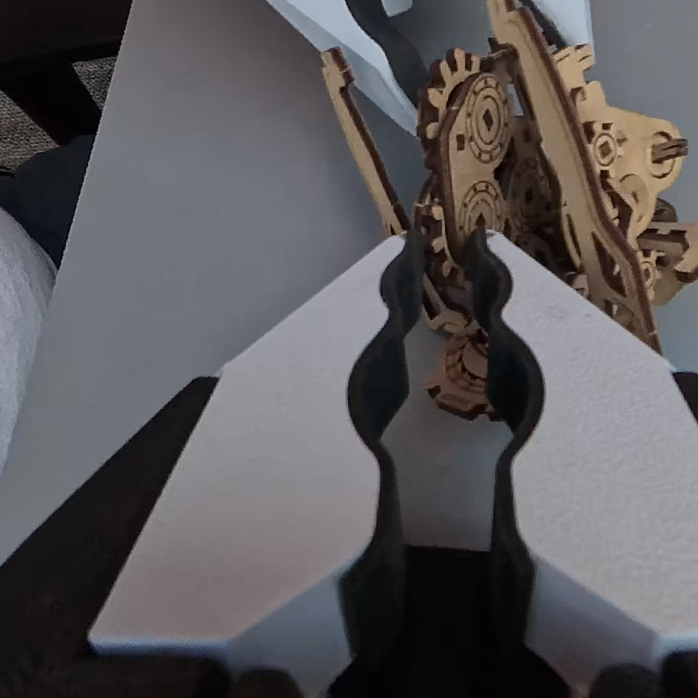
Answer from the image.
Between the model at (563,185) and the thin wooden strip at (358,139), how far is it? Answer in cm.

5.0 centimeters.

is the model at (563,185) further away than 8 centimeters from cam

Yes.

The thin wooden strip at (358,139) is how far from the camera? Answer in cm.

16.0 centimeters.

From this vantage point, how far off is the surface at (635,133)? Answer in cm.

13.7 centimeters.

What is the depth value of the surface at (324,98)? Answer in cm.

23.3 centimeters.

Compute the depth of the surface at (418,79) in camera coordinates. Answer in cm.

15.9 centimeters.

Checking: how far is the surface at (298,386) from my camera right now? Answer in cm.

9.6 centimeters.

